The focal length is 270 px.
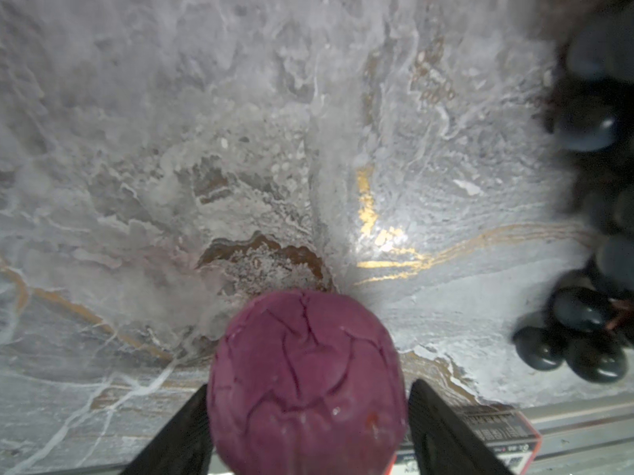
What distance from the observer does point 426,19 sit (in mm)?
75

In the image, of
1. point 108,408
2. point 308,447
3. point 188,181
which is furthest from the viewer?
point 108,408

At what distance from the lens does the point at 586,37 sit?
0.077 m

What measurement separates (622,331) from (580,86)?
94mm

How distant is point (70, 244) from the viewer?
80 mm

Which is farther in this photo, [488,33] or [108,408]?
[108,408]

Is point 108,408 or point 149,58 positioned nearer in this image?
point 149,58

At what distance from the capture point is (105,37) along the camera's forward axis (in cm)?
6.4

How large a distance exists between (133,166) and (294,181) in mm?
46

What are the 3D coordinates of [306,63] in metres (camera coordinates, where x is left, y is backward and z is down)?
(0.003, -0.074, -0.044)

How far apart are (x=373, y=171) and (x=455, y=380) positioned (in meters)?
0.116

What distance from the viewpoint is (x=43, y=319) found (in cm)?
8.7

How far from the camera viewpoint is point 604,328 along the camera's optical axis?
0.366 feet

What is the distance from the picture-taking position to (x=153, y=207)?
0.263ft

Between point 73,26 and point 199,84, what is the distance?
0.028 m

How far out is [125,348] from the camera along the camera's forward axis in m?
0.097

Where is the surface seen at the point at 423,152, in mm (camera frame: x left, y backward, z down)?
(-35, -89, -26)

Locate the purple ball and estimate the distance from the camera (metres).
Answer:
[306,382], 0.063 metres
